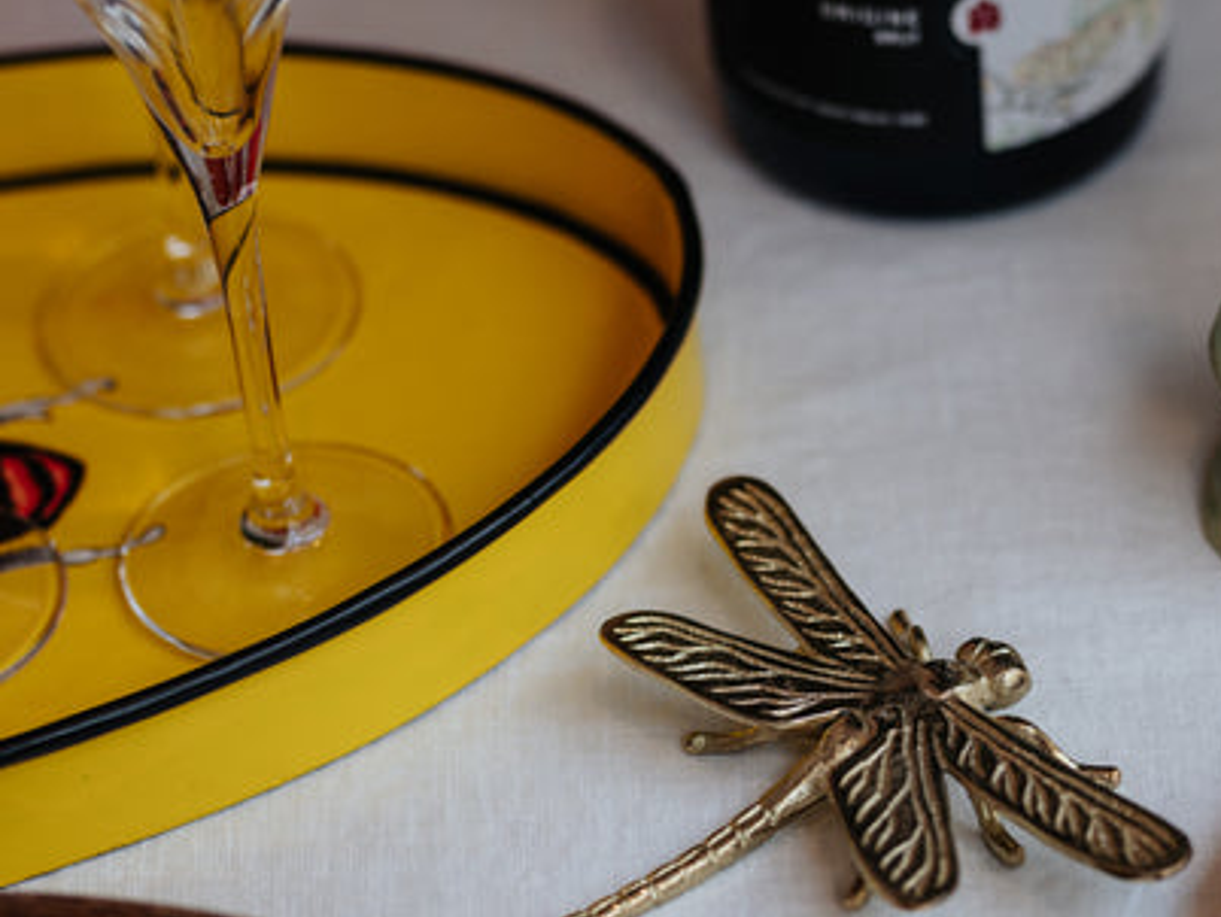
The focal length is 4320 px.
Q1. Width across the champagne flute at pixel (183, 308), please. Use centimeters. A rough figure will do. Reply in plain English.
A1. Width-wise, the champagne flute at pixel (183, 308) comes in at 6 centimeters.

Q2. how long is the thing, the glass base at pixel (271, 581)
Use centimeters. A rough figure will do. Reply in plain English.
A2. End to end, the glass base at pixel (271, 581) spans about 6 centimeters.

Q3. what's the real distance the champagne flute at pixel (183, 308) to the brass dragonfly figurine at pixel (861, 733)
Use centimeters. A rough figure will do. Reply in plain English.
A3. Measured point to point, the champagne flute at pixel (183, 308) and the brass dragonfly figurine at pixel (861, 733) are 20 centimeters apart.

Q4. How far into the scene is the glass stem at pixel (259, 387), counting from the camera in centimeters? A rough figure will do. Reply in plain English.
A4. From the viewpoint of this photo, the glass stem at pixel (259, 387) is 74 centimeters away.

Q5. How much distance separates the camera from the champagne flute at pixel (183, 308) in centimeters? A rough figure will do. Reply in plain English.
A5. The distance between the lens and the champagne flute at pixel (183, 308) is 82 centimeters.

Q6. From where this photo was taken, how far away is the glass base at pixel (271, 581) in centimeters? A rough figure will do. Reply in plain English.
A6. The glass base at pixel (271, 581) appears at a camera distance of 76 centimeters.

